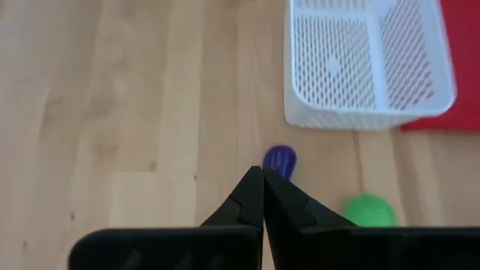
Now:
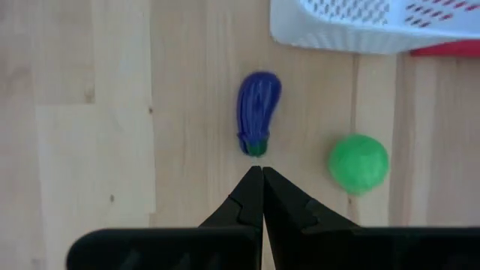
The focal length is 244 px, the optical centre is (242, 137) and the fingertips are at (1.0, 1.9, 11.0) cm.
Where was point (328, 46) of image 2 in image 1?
[328, 126]
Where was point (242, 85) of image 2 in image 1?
[265, 156]
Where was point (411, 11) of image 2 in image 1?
[392, 99]
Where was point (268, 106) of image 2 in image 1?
[286, 172]
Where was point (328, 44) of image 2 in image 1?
[328, 125]
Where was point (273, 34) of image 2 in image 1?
[287, 119]
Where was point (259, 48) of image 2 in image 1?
[277, 129]
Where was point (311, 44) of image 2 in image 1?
[315, 125]
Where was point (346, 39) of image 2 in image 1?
[340, 120]
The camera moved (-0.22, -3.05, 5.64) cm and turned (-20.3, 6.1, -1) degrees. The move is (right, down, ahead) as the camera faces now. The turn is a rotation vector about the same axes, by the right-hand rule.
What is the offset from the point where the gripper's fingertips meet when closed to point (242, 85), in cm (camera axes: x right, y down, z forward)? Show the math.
In image 1: (265, 156)
Lens distortion: small
With the camera's turn undone = (265, 156) rotated by (20.3, -6.1, 1) degrees = (239, 68)
Parallax in y = 68 - 85 = -17 px
Pixels from centre = 68 - 137 = -69 px
Depth = (focal length · move down - pixels from centre · move ahead) / parallax = (244 · (-3.05) - (-69) · 5.64) / (-17) = (-744.2 - (-389.16)) / (-17) = -355.04 / (-17) = 20.9 cm
Right of the camera = (x - centre x) · depth / focal length = (242 - 242) · 20.9 / 244 = 0.0 cm
Down from the camera = (y - centre y) · depth / focal length = (85 - 137) · 20.9 / 244 = -4.5 cm
Offset = (right, down, depth) - fingertips = (0.0, -4.5, 20.9) - (1.0, 1.9, 11.0) = (-1.0, -6.4, 9.9) cm
Between the fingers? no
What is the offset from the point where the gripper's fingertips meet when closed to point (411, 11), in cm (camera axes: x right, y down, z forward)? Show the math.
In image 1: (392, 99)
Lens distortion: small
With the camera's turn undone = (392, 99) rotated by (20.3, -6.1, 1) degrees = (375, 9)
Parallax in x = 375 - 411 = -36 px
Pixels from centre = 375 - 242 = 133 px
Depth = (focal length · move right - pixels from centre · move ahead) / parallax = (244 · (-0.22) - 133 · 5.64) / (-36) = (-53.68 - 750.12) / (-36) = -803.8 / (-36) = 22.3 cm
Right of the camera ≈ 15.7 cm
Down from the camera ≈ -11.7 cm
Offset = (right, down, depth) - fingertips = (15.7, -11.7, 22.3) - (1.0, 1.9, 11.0) = (14.7, -13.6, 11.3) cm
Between the fingers? no
